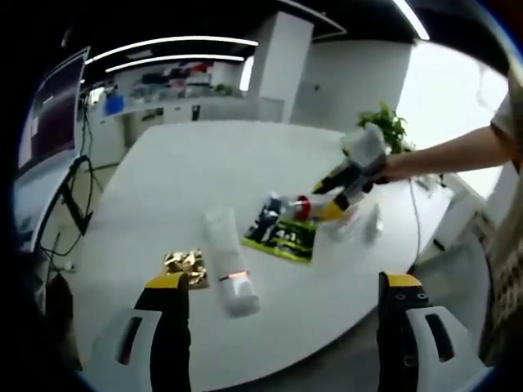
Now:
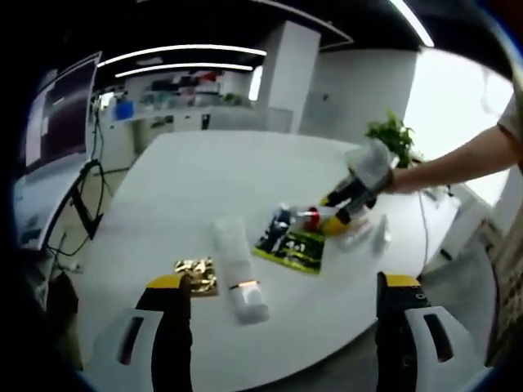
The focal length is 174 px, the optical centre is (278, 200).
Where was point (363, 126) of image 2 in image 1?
[354, 116]
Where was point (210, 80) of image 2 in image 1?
[201, 71]
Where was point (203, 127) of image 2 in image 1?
[193, 118]
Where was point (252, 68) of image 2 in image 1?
[244, 58]
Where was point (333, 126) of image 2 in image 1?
[325, 115]
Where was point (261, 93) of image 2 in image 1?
[252, 83]
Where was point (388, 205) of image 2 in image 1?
[379, 194]
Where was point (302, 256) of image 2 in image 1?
[293, 246]
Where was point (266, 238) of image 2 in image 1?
[256, 227]
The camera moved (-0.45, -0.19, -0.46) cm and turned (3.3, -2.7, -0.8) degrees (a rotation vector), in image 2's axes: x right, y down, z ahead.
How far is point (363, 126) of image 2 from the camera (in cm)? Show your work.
Same point in image 1: (354, 116)
Lens distortion: too large to triangulate
Estimated depth ≈ 237.8 cm
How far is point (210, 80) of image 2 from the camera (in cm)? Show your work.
Same point in image 1: (201, 71)
Lens distortion: too large to triangulate
Estimated depth ≈ 400.4 cm
